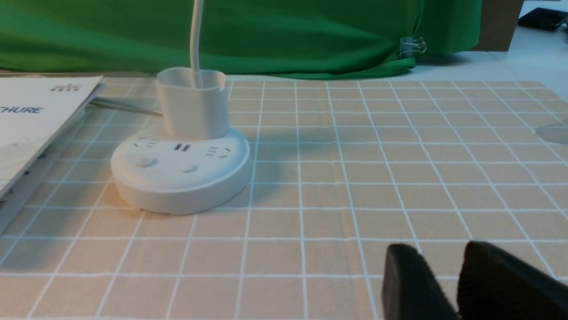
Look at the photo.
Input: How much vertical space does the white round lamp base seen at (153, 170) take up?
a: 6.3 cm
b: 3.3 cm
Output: b
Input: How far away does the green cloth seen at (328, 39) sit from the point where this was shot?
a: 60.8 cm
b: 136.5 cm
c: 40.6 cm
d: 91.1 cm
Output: a
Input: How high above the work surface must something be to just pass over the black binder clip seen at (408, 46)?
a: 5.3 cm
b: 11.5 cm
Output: a
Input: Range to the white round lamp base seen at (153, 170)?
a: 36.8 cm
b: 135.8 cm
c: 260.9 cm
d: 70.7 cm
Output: a
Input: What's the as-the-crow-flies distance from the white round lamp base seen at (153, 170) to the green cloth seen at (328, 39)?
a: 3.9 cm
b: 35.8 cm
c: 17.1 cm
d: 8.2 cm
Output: b
